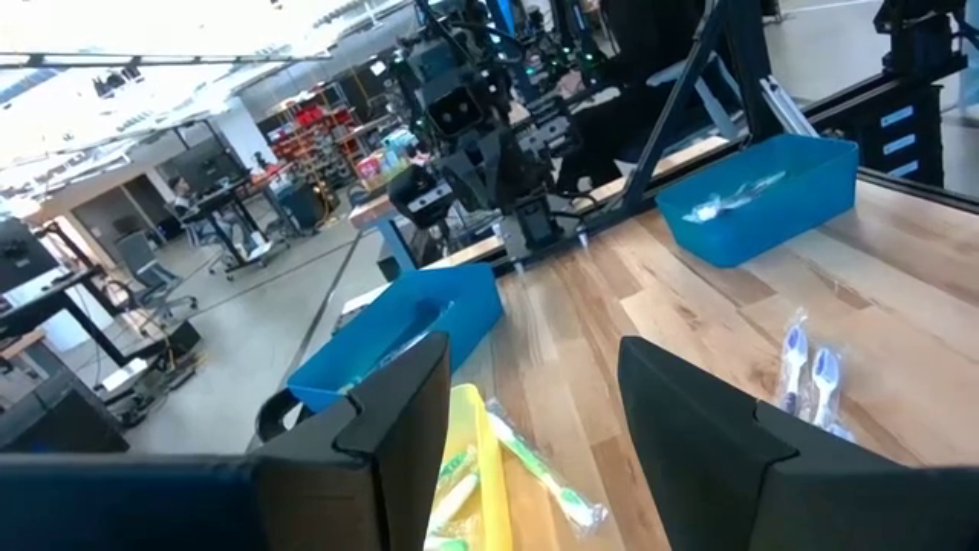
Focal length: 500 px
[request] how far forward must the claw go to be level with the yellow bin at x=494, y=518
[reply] The yellow bin at x=494, y=518 is 170 millimetres ahead.
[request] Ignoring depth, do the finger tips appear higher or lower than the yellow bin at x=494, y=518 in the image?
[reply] The finger tips are higher in the image.
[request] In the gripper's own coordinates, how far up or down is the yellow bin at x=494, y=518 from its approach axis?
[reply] Shift 218 millimetres down.
